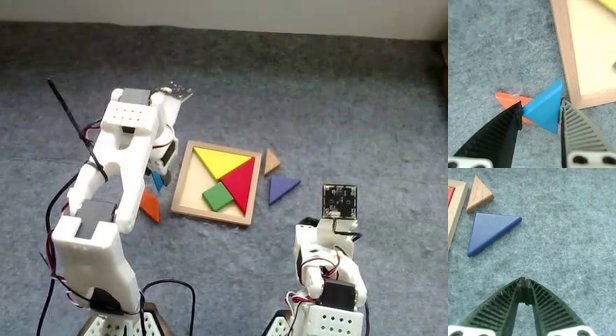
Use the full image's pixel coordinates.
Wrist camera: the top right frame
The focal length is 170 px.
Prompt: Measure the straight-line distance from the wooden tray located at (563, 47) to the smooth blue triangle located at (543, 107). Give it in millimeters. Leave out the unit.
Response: 47

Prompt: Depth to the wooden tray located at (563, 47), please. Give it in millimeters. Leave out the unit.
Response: 128

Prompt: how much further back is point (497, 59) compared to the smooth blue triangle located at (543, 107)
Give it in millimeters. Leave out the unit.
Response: 23

